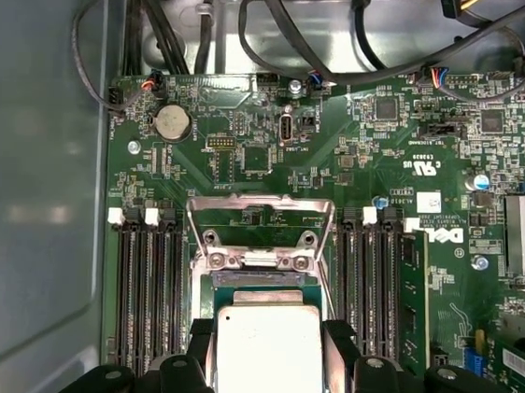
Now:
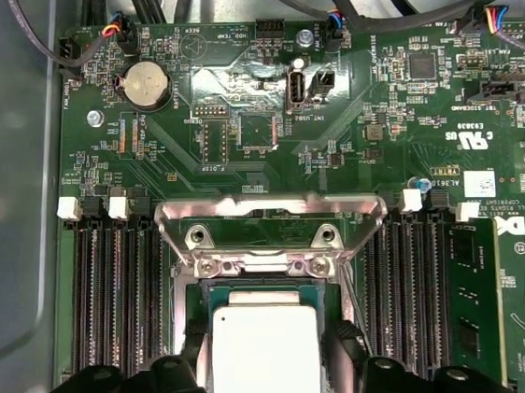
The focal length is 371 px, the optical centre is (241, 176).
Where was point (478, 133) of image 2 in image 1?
[429, 163]
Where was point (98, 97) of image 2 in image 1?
[136, 130]
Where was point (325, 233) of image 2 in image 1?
[307, 238]
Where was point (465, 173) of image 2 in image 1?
[418, 193]
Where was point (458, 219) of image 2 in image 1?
[405, 230]
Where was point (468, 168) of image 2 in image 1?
[420, 190]
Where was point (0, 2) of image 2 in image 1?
[72, 69]
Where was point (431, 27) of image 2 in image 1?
[394, 78]
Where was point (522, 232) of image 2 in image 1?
[461, 241]
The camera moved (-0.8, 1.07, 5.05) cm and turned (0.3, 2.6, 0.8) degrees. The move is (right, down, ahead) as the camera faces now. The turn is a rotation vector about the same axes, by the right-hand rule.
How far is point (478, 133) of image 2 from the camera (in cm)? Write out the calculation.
Match in image 1: (429, 163)
Lens distortion: small
Corrected for the turn = (429, 163) rotated by (-0.3, -2.6, -0.8) degrees = (408, 163)
Disparity in x = 408 − 478 = -70 px
Pixels from centre = 408 − 241 = 167 px
Depth = (focal length × move right − pixels from centre × move ahead) ÷ disparity = (371 × (-0.8) − 167 × 5.05) ÷ (-70) = (-296.8 − 843.35) ÷ (-70) = -1140.15 ÷ (-70) = 16.3 cm
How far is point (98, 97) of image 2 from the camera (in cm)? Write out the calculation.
Match in image 1: (136, 130)
Lens distortion: small
Corrected for the turn = (136, 130) rotated by (-0.3, -2.6, -0.8) degrees = (117, 133)
Disparity in y = 133 − 97 = 36 px
Pixels from centre = 133 − 176 = -43 px
Depth = (focal length × move down − pixels from centre × move ahead) ÷ disparity = (371 × 1.07 − (-43) × 5.05) ÷ 36 = (396.97 − (-217.15)) ÷ 36 = 614.12 ÷ 36 = 17.1 cm
